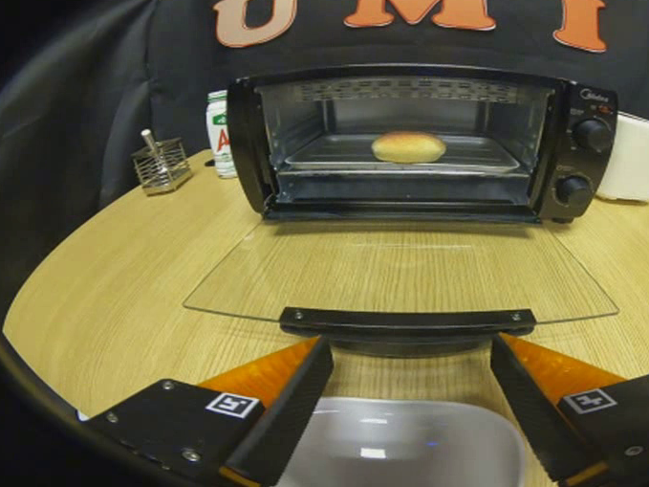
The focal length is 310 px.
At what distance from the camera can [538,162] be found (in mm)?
223

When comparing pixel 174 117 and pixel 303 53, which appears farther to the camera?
pixel 174 117

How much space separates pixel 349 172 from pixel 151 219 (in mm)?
329

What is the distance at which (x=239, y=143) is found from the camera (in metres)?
0.28

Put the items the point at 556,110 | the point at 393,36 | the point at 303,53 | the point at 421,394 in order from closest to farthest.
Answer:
the point at 421,394
the point at 556,110
the point at 393,36
the point at 303,53

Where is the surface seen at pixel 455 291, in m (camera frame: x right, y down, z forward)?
(0.101, 0.045, 0.224)

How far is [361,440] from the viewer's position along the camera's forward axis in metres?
0.13

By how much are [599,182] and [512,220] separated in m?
0.11

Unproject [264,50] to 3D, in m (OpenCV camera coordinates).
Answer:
(-0.223, -0.612, 0.701)

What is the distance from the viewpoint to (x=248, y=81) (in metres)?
0.24

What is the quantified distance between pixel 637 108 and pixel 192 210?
3.611ft

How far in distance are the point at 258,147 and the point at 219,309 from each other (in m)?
0.17

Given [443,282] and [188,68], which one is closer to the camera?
[443,282]

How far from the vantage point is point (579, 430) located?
0.04 metres

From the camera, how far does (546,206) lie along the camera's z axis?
24.4cm

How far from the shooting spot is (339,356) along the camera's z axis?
0.633 feet

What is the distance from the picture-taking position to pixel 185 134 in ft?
3.06

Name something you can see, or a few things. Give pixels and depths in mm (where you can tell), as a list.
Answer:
- black toaster oven (582,162): 194 mm
- white can (222,135)
- small wire holder (162,164)
- white appliance (638,158): 229 mm
- white plate (402,457): 120 mm
- black handle (406,321): 161 mm
